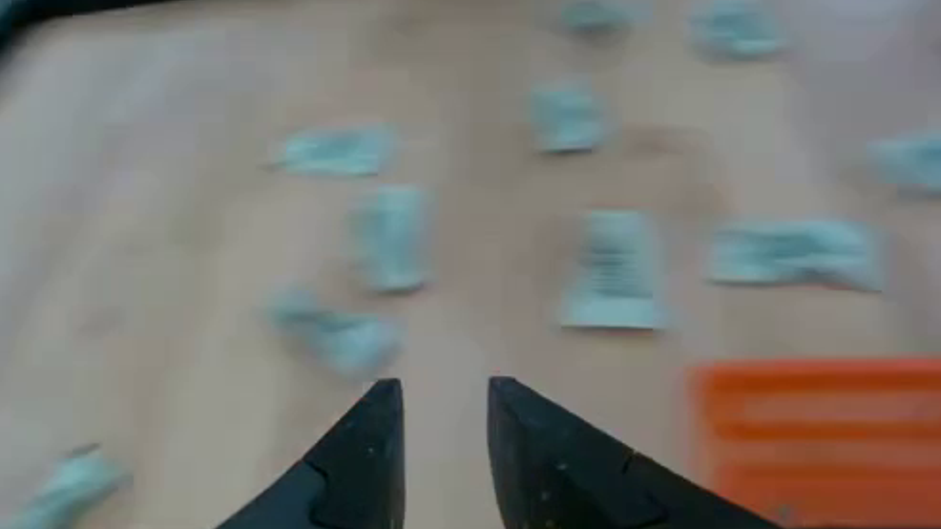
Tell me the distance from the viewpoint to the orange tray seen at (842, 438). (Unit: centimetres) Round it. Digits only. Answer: 19
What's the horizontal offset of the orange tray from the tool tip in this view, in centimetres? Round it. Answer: 13 right
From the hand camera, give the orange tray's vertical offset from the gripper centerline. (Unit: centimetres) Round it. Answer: 5 down
